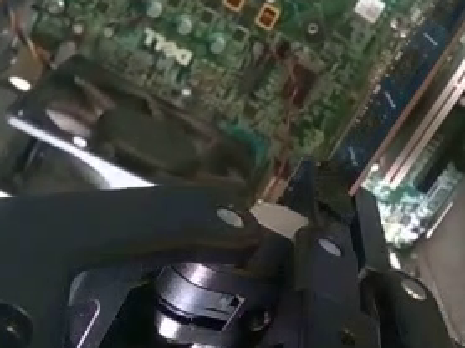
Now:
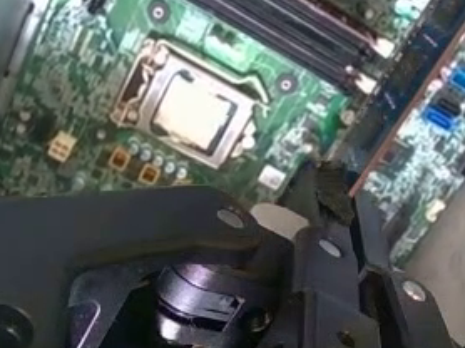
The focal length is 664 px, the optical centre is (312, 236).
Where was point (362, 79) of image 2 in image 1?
out of view
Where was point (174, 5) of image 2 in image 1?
out of view
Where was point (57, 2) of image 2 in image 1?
out of view
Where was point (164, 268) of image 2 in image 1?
on the gripper
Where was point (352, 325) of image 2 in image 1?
on the gripper
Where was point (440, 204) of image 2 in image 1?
out of view
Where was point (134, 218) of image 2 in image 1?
on the gripper
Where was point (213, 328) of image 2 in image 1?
on the gripper
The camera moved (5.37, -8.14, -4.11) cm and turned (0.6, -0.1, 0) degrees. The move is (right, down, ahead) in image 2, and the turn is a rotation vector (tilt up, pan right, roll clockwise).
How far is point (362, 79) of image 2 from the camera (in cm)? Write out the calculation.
Match in image 1: out of view, so can't triangulate
Depth by eye ≈ 34.5 cm
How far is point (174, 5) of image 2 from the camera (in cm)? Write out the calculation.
Match in image 1: out of view, so can't triangulate
Depth by eye ≈ 33.7 cm
